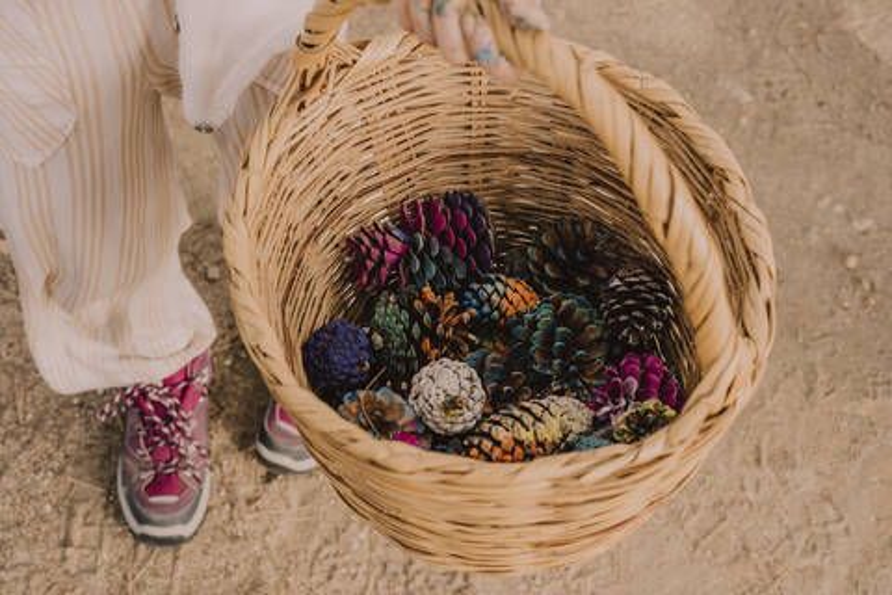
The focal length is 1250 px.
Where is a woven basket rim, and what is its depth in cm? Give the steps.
Pixel: (450, 458)
Opposite edges: (227, 227), (714, 413)
Size in the image = sqrt((714 - 227)**2 + (413 - 227)**2) = 521 px
Physical size ~ 30.5 cm
Depth = focal length * physical size / size in the image = 1250 * 30.5 / 521 = 73.2 cm
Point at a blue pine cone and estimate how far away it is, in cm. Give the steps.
Pixel: (337, 359)
Opposite edges: (327, 400), (346, 320)
Size in the image = sqrt((346 - 327)**2 + (400 - 320)**2) = 82 px
Physical size ~ 6.0 cm
Depth = focal length * physical size / size in the image = 1250 * 6.0 / 82 = 91.5 cm
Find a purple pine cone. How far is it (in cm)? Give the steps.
Pixel: (634, 387)
Opposite edges: (588, 404), (673, 376)
Size in the image = sqrt((673 - 588)**2 + (404 - 376)**2) = 89 px
Physical size ~ 6.5 cm
Depth = focal length * physical size / size in the image = 1250 * 6.5 / 89 = 91.3 cm
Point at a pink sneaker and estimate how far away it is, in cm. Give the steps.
Pixel: (164, 454)
Opposite edges: (158, 542), (173, 374)
Size in the image = sqrt((173 - 158)**2 + (542 - 374)**2) = 169 px
Physical size ~ 15.6 cm
Depth = focal length * physical size / size in the image = 1250 * 15.6 / 169 = 115.4 cm
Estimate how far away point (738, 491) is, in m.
1.171
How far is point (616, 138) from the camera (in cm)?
72.2
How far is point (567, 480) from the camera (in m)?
0.725
